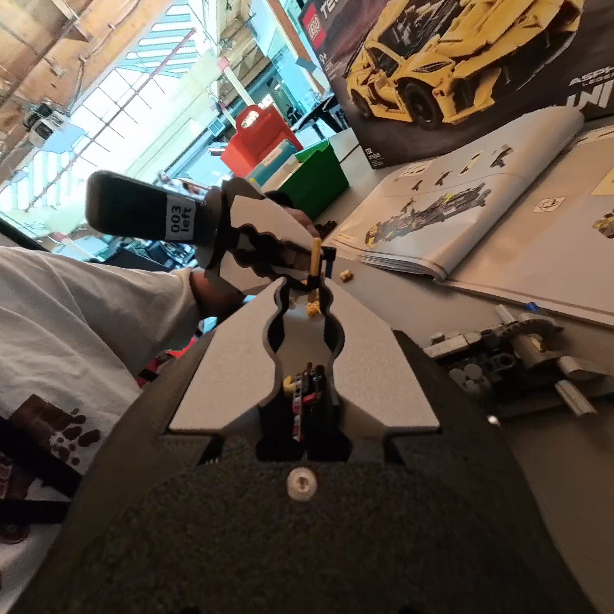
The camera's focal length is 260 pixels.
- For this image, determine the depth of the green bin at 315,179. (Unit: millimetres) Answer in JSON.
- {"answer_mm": 530}
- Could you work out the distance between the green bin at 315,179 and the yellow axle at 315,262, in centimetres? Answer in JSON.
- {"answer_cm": 45.0}
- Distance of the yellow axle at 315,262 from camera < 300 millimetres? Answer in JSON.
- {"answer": true}
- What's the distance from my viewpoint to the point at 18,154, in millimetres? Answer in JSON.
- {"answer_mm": 3581}
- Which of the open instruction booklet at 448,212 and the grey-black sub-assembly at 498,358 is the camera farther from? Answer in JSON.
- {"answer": "open instruction booklet"}
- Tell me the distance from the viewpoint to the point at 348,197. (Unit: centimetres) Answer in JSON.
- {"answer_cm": 52.7}
